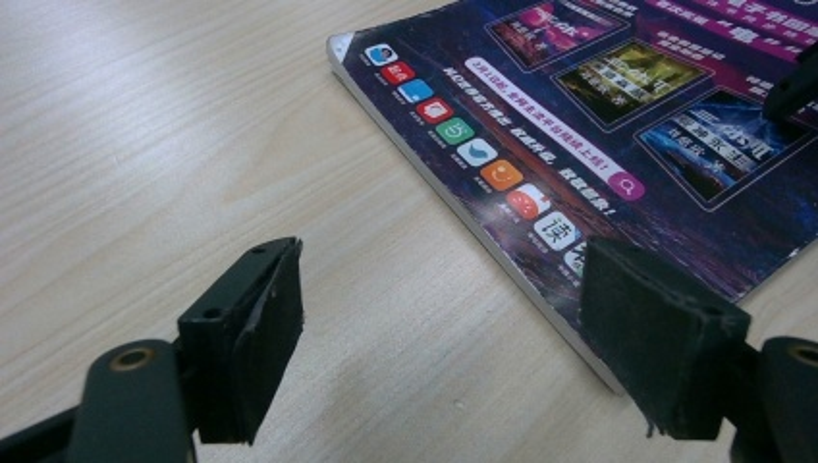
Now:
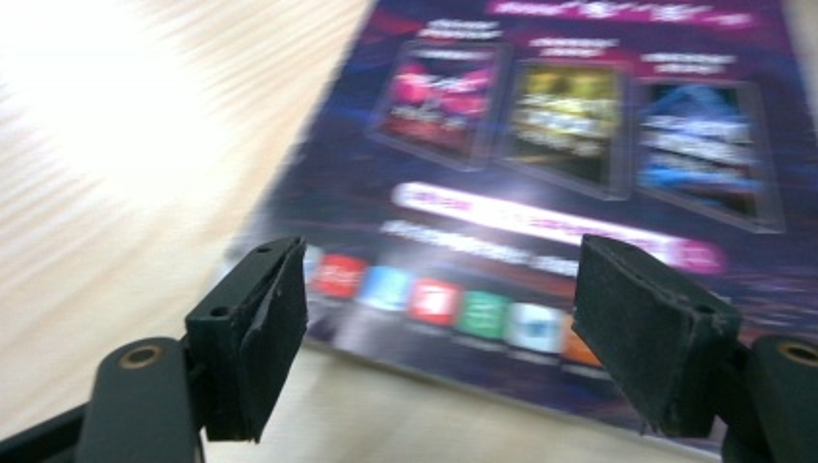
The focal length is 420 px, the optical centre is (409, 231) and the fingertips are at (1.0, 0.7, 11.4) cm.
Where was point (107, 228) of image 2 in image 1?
[159, 180]
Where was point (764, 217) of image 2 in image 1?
[713, 200]
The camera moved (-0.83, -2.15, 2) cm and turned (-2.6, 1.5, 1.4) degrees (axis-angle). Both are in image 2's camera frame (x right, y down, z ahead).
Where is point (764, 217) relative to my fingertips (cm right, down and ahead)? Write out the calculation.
Same point in image 1: (713, 200)
Lens distortion: small
Corrected for the turn = (713, 200) rotated by (2.6, -1.5, -1.4) degrees = (697, 174)
Parallax in x = 697 - 764 = -67 px
Pixels from centre = 697 - 409 = 288 px
Depth = (focal length * move right - pixels from centre * move ahead) / parallax = (420 * (-0.83) - 288 * 2) / (-67) = (-348.6 - 576) / (-67) = -924.6 / (-67) = 13.8 cm
Right of the camera = (x - centre x) * depth / focal length = (764 - 409) * 13.8 / 420 = 11.7 cm
Down from the camera = (y - centre y) * depth / focal length = (217 - 231) * 13.8 / 420 = -0.5 cm
From the fingertips = (right, down, depth) - fingertips = (11.7, -0.5, 13.8) - (1.0, 0.7, 11.4) = (10.7, -1.2, 2.4) cm
Between the fingers? no
